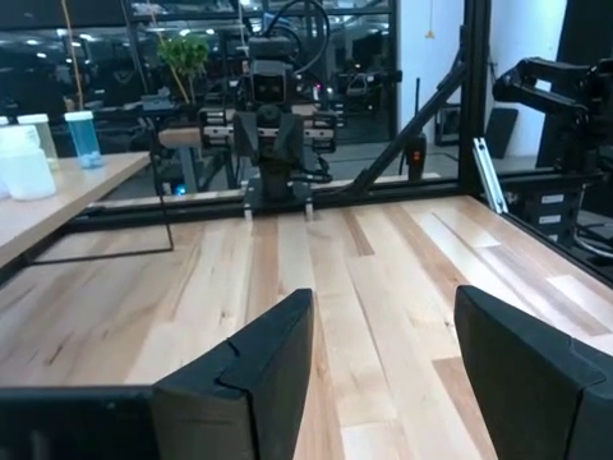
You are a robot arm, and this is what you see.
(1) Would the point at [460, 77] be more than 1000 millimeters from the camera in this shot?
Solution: No
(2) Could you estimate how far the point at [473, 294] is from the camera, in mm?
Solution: 95 millimeters
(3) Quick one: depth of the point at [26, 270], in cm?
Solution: 61.8 centimeters
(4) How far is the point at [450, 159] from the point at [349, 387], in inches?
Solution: 24.4 inches
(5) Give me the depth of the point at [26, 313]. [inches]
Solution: 19.6 inches
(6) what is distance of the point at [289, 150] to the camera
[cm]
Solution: 56.2 centimeters
